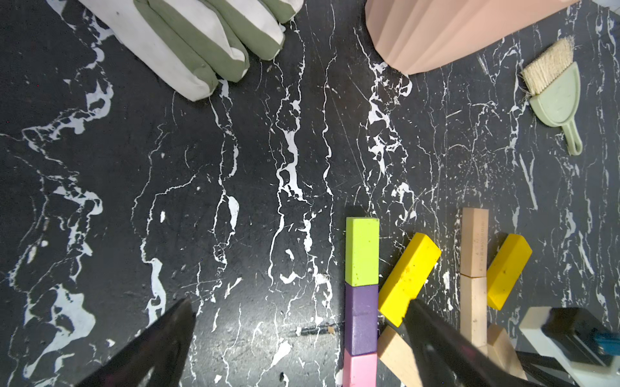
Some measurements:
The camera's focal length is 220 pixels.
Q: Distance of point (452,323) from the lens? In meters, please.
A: 0.262 meters or so.
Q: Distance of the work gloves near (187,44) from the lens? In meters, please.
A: 0.177 meters or so.
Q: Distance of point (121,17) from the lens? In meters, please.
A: 0.163 meters or so.
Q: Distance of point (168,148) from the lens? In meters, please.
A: 0.177 meters or so.
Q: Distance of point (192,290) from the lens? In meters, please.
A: 0.179 meters or so.
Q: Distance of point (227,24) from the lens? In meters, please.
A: 0.183 meters or so.
